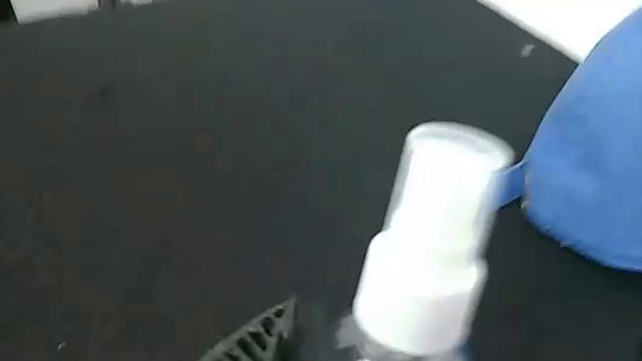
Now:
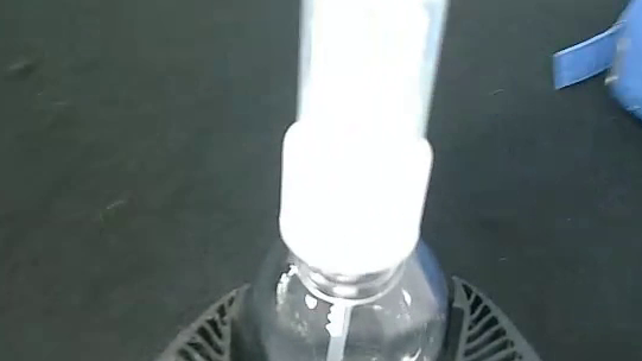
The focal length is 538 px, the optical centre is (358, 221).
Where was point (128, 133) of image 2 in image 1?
[72, 258]
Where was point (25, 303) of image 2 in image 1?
out of view
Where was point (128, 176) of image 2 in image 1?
[70, 299]
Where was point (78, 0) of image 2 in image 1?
[31, 139]
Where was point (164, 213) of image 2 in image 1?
[103, 333]
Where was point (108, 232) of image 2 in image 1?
[47, 355]
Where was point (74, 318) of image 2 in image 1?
out of view
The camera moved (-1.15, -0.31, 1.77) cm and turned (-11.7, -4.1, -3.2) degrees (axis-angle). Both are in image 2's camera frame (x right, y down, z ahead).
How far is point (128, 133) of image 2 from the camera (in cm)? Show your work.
Match in image 1: (72, 258)
Lens distortion: small
Corrected for the turn = (72, 258) rotated by (11.7, 4.1, 3.2) degrees = (119, 134)
Parallax in x = 119 − 128 = -9 px, too small to triangulate
Depth by eye ≈ 22.2 cm
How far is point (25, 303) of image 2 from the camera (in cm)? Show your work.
Match in image 1: out of view, so can't triangulate
Depth by eye ≈ 19.0 cm
